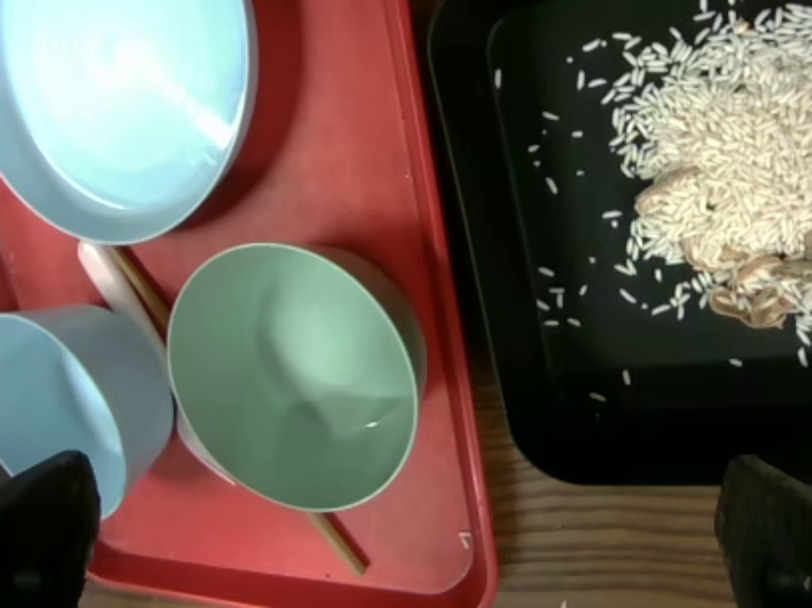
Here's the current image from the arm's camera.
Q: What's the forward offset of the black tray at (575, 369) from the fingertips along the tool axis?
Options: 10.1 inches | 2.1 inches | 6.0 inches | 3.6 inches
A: 6.0 inches
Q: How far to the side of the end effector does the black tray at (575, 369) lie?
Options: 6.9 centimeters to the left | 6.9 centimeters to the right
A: 6.9 centimeters to the right
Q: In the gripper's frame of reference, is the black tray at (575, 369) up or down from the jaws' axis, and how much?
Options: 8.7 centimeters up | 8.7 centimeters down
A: 8.7 centimeters down
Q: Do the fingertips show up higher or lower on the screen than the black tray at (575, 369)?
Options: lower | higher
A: lower
